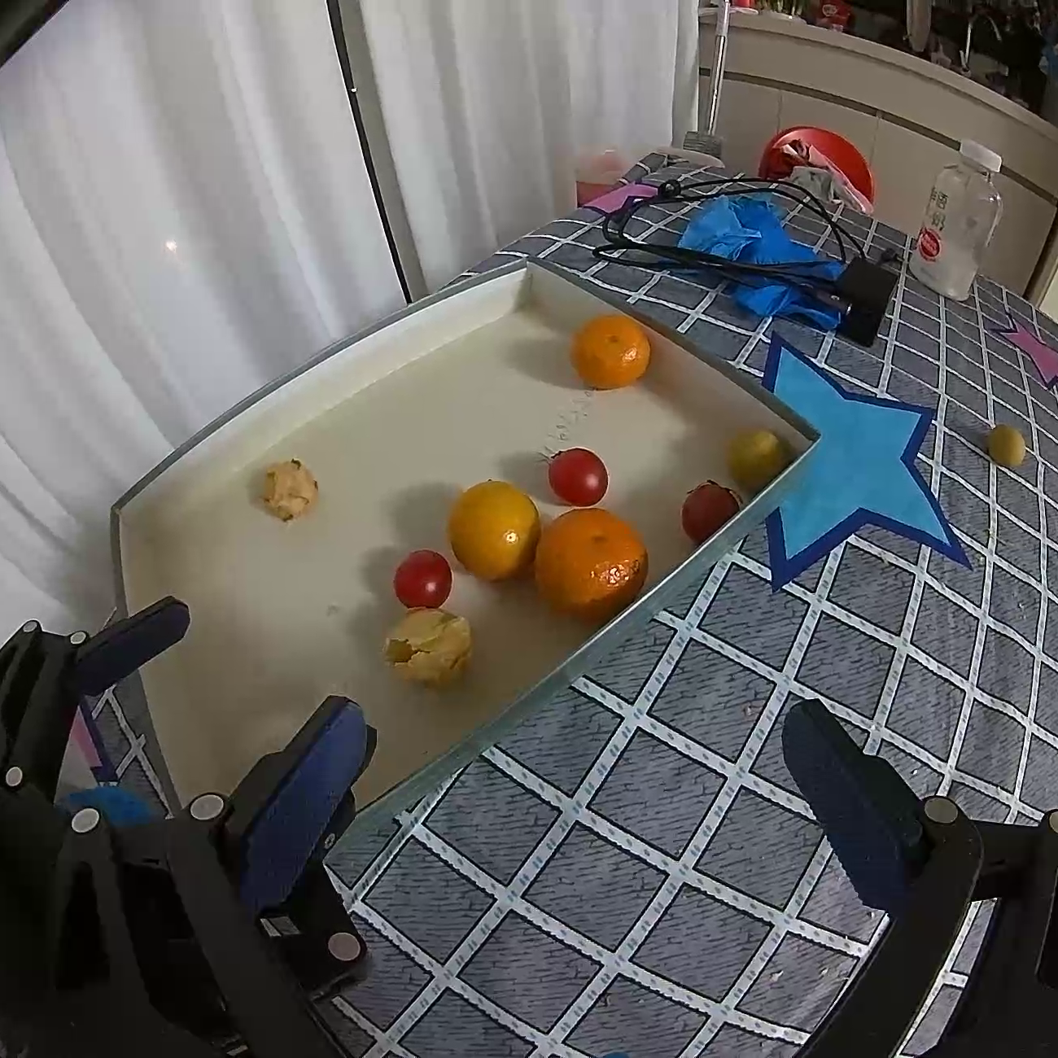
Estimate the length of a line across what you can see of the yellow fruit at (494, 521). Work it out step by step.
Actual span: about 3.6 cm
Edges: (483, 579), (503, 481)
Span in the image = sqrt((503 - 483)^2 + (579 - 481)^2) = 100 px
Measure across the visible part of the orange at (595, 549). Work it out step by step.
Actual span: about 3.7 cm
Edges: (576, 616), (607, 511)
Span in the image = sqrt((607 - 576)^2 + (616 - 511)^2) = 109 px
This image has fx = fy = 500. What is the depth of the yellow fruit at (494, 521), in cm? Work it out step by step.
Distance = focal length * actual span / span in the image = 500 * 3.6 / 100 = 18.0 cm
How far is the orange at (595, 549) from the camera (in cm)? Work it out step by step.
Distance = focal length * actual span / span in the image = 500 * 3.7 / 109 = 17.0 cm
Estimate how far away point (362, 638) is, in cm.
18.2
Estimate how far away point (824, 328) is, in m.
0.280
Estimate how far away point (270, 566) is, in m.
0.201
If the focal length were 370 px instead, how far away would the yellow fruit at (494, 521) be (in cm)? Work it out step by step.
Distance = focal length * actual span / span in the image = 370 * 3.6 / 100 = 13.3 cm
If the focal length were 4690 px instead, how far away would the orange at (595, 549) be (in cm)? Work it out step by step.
Distance = focal length * actual span / span in the image = 4690 * 3.7 / 109 = 159.2 cm
